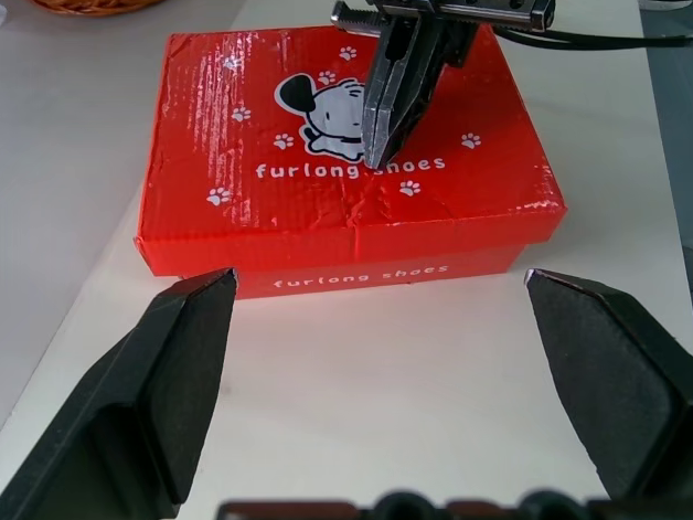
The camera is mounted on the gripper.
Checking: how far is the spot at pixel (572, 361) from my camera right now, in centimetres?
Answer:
About 8.4 cm
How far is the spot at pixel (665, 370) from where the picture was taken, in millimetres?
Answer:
About 62 mm
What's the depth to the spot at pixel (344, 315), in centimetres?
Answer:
About 24.4 cm
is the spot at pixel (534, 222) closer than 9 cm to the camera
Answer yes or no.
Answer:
No
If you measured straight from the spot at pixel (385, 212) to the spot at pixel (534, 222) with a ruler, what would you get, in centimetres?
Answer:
About 7.3 cm
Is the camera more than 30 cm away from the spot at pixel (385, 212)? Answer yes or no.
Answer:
No
